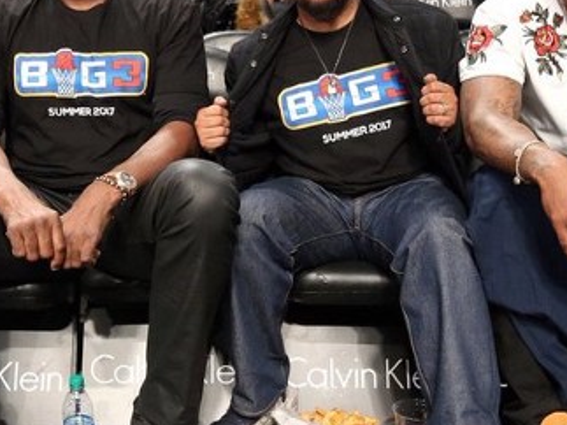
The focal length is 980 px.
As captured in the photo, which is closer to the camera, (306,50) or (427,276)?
(427,276)

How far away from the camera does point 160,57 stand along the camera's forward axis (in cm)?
285

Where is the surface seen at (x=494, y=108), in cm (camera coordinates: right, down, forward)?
(54, -27, 255)

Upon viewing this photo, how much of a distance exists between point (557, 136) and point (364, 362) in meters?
0.85

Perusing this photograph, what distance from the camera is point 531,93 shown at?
2.68 meters

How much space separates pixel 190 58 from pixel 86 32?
1.05 feet

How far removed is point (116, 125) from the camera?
9.27ft

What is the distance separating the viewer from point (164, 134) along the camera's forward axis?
2721 millimetres

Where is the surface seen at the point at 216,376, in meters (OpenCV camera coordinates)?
(-0.20, 0.48, 2.90)

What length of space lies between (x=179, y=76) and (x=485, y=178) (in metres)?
0.93

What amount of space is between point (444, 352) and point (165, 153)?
907 millimetres

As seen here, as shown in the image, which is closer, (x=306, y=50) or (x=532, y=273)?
(x=532, y=273)

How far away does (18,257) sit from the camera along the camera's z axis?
2.64 m

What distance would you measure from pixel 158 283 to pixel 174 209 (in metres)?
0.20

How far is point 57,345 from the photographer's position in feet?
9.64

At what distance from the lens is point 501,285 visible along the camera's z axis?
244 cm

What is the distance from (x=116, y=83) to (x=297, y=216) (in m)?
0.65

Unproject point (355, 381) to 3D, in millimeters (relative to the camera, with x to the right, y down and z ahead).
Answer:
(206, 487, 2902)

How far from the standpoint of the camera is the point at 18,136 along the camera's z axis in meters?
2.88

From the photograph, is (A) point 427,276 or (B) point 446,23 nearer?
(A) point 427,276

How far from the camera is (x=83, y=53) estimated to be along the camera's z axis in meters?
2.83
